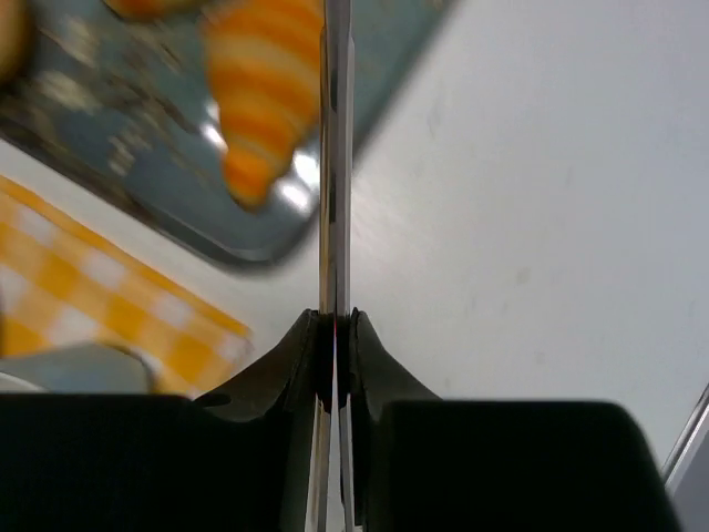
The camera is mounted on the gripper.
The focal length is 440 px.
- Please identify which of the spot at (x=296, y=345) and the spot at (x=297, y=214) is nearest the camera.
- The spot at (x=296, y=345)
- Is the gap between the camera and the spot at (x=561, y=254) smaller than 5.9 inches? (Y/N)
- N
- How far is the spot at (x=239, y=338) from where the picture was taken? Measure in inches. No need to be exact.
- About 11 inches
- Calculate the distance from the spot at (x=688, y=216) to the spot at (x=658, y=287). Measure in inches. No need to be exact.
- About 2 inches
- Estimate the camera's range to the spot at (x=689, y=290). Measure in inches. No need to be exact.
- About 13 inches
- Can you estimate how far the spot at (x=689, y=290) is from the spot at (x=561, y=254)? Measure in inches. No need to be exact.
- About 4 inches
- distance camera the spot at (x=688, y=216)
Measure in inches. No need to be exact.
- About 13 inches
- How far does the spot at (x=658, y=287) lie from the point of view of this shot? Measure in inches. No need to be exact.
- About 12 inches
